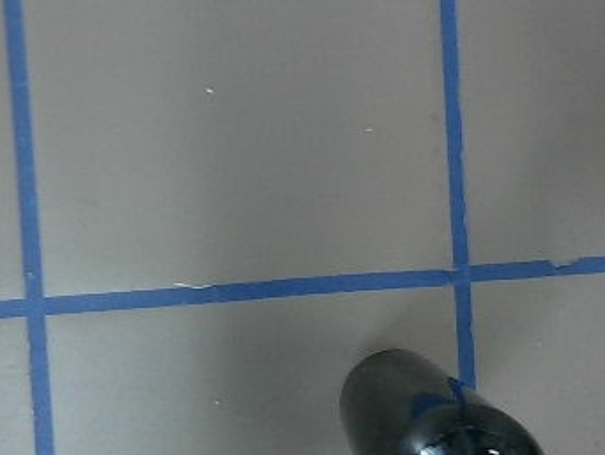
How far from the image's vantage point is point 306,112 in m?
0.47

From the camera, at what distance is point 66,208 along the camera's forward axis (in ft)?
1.50

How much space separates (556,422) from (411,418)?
0.18m

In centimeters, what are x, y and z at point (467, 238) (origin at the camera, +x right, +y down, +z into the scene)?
(9.7, 0.6, 47.5)

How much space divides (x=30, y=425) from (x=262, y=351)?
133 mm

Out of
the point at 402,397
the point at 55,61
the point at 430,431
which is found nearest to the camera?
the point at 430,431

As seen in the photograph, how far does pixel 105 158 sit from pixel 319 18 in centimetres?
14.4

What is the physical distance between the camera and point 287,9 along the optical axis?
0.46 meters

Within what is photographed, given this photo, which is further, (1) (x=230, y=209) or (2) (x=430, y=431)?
(1) (x=230, y=209)

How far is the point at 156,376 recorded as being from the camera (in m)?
0.46

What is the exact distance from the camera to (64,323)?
1.508 feet

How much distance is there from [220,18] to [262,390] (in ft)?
0.69

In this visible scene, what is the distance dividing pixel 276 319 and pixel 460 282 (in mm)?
109

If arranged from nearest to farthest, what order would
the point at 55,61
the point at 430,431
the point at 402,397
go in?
the point at 430,431 < the point at 402,397 < the point at 55,61

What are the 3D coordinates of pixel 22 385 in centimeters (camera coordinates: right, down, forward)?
(-15.4, 8.7, 45.9)

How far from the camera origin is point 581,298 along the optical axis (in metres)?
0.48

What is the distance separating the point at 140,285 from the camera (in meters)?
0.46

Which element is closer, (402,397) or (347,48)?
(402,397)

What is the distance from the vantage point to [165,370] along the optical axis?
465 millimetres

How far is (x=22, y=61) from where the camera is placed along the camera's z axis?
1.486 ft

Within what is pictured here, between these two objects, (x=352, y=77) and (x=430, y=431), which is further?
(x=352, y=77)

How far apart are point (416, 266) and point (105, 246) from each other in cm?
17.7

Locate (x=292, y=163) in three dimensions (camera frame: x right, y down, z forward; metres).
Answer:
(-0.005, -0.036, 0.466)
